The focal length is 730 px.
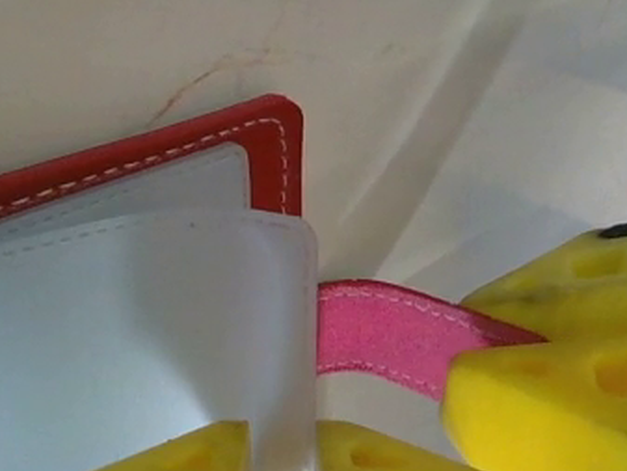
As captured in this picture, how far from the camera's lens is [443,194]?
0.533ft

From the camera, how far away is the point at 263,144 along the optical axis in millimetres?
110

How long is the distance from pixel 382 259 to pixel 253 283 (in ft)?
0.147

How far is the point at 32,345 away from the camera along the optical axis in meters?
0.089

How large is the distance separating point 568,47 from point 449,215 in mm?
54

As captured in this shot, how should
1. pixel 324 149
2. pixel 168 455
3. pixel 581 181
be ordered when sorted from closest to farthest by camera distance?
pixel 168 455 < pixel 324 149 < pixel 581 181

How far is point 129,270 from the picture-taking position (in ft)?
0.316

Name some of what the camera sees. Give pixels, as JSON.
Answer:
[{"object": "clear pocket sheet", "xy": [45, 354]}]

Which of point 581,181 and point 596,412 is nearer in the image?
point 596,412

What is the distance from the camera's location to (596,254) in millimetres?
144

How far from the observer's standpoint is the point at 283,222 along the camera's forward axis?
11.8 cm

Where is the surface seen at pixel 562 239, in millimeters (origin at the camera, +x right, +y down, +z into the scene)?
(75, 1, 226)

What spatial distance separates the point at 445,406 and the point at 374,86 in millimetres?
56

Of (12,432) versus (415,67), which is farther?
(415,67)

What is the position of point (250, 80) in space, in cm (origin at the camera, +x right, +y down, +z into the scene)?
(-1.0, -2.3, 10.8)

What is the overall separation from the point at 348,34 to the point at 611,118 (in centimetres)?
12.6

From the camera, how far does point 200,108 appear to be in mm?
103

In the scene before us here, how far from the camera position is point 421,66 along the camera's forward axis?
0.138 metres
